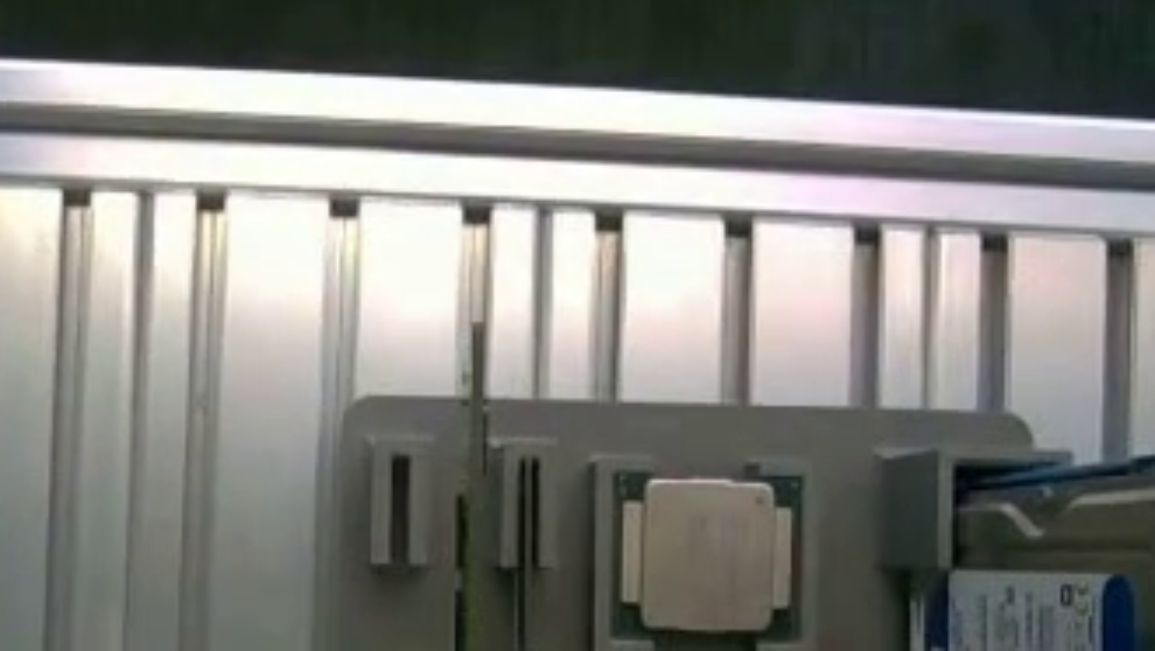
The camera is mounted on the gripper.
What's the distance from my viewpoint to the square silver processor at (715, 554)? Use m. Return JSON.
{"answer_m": 0.394}
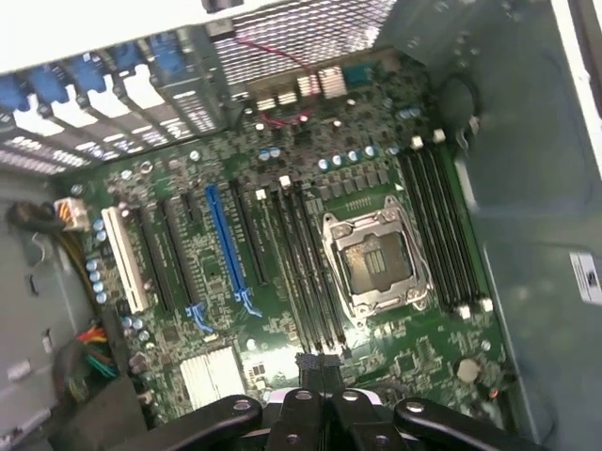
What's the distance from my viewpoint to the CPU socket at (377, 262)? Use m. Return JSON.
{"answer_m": 0.320}
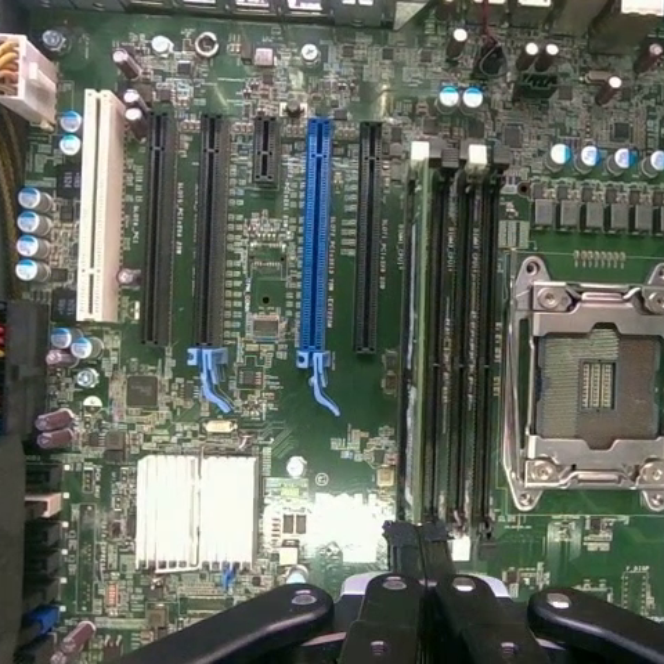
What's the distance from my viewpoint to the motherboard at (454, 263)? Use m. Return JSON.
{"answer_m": 0.222}
